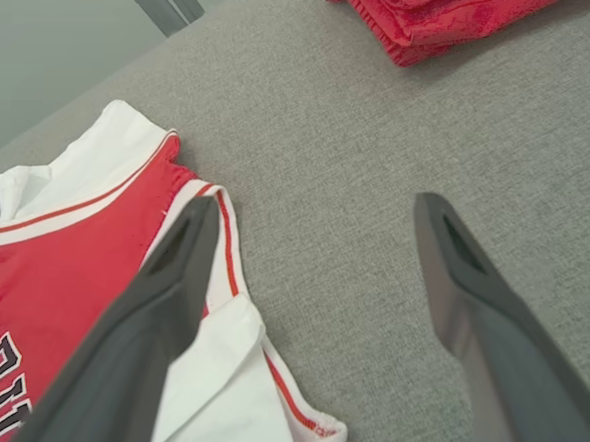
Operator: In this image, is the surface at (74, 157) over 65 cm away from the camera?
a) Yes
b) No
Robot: b) No
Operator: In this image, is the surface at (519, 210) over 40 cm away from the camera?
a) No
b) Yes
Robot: a) No
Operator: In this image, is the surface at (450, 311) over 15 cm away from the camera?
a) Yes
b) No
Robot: b) No
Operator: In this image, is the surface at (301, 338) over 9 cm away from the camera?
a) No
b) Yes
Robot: b) Yes
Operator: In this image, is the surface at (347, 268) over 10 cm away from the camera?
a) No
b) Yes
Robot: b) Yes
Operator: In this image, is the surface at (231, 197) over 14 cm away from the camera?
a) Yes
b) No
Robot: a) Yes
